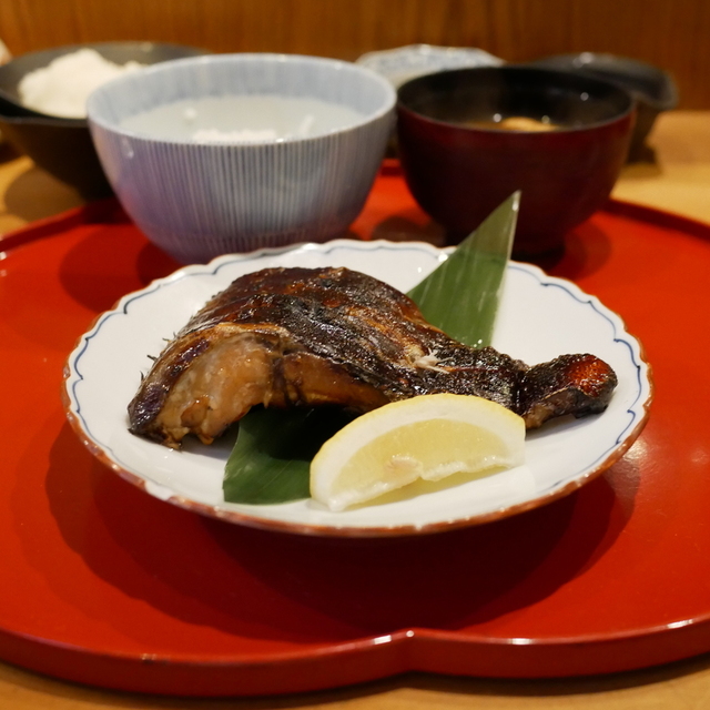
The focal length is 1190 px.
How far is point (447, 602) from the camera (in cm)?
33.2
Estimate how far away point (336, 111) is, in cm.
53.5
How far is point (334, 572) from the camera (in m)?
0.342
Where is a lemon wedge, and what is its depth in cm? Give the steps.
Position in the image: (415, 447)
Edge pixels: (311, 474), (521, 421)
Apparent size = √((521 - 311)² + (474 - 421)²) = 217 px
Actual size ≈ 6.3 cm
Depth = focal length · actual size / apparent size = 1190 · 6.3 / 217 = 34.5 cm
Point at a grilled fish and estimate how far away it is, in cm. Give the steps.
Position in the image: (338, 358)
Edge pixels: (162, 355), (608, 365)
Apparent size = √((608 - 162)² + (365 - 355)²) = 446 px
Actual size ≈ 13.8 cm
Depth = focal length · actual size / apparent size = 1190 · 13.8 / 446 = 36.8 cm
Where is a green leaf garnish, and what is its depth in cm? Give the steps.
Position in the image: (307, 429)
Edge pixels: (225, 500), (518, 205)
Apparent size = √((518 - 225)² + (500 - 205)²) = 416 px
Actual size ≈ 13.3 cm
Depth = focal length · actual size / apparent size = 1190 · 13.3 / 416 = 38.0 cm
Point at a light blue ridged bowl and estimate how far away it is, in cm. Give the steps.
Position in the image: (241, 172)
Edge pixels: (101, 163), (385, 145)
Apparent size = √((385 - 101)² + (163 - 145)²) = 285 px
Actual size ≈ 11.5 cm
Depth = focal length · actual size / apparent size = 1190 · 11.5 / 285 = 48.0 cm
